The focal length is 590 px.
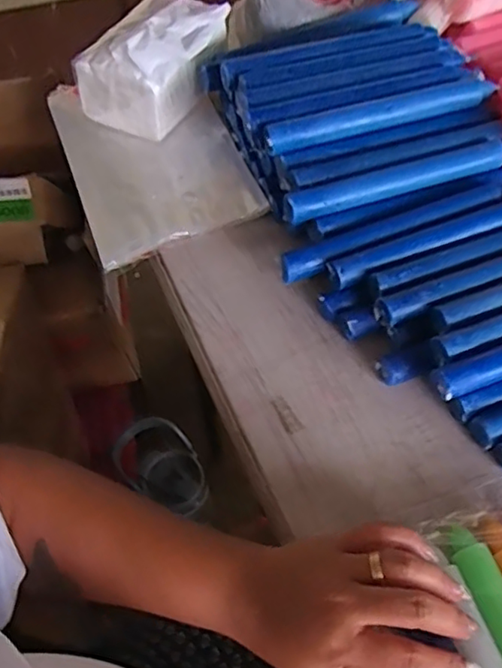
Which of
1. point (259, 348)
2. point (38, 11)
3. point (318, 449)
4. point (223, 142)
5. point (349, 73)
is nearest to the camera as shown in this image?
point (318, 449)

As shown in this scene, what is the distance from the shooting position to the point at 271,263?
50.9 cm

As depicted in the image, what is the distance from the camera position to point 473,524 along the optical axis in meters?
0.356

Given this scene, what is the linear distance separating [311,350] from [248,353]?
0.049 metres

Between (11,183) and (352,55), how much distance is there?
17.65 inches

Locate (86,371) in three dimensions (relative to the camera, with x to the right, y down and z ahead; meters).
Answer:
(-0.253, 0.064, 0.924)

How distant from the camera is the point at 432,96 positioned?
52.6cm

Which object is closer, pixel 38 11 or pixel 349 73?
pixel 349 73

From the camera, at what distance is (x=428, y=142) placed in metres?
0.510

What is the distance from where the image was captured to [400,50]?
559 millimetres

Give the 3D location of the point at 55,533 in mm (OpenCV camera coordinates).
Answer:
(-117, 121, 347)

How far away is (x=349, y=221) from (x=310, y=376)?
5.12 inches

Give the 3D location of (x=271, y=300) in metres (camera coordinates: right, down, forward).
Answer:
(0.018, -0.024, 0.486)

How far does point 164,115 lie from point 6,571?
0.424m

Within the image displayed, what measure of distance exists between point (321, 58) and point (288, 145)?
105mm

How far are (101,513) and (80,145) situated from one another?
0.395 metres

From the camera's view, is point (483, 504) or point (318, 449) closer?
point (483, 504)

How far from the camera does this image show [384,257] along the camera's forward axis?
459 mm

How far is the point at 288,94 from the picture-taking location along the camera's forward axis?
51.7cm

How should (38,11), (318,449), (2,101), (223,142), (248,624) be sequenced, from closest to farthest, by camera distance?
(248,624), (318,449), (223,142), (2,101), (38,11)

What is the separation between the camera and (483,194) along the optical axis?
1.623 ft

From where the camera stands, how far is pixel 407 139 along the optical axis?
50.9cm

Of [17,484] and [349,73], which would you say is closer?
[17,484]
